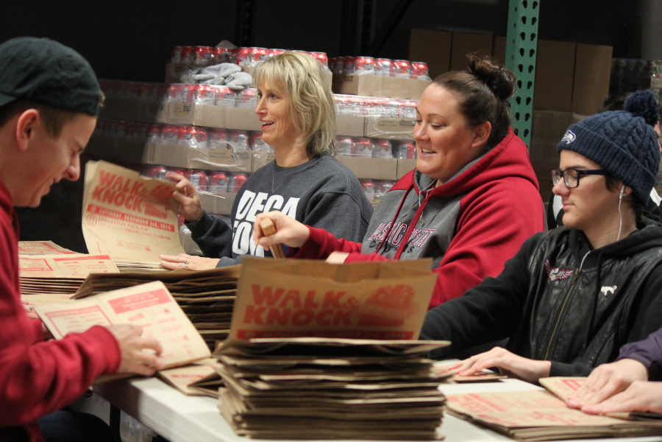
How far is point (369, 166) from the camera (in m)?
3.691
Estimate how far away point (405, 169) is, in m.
3.738
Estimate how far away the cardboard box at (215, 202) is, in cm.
359.0
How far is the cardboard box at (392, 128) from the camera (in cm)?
371.7
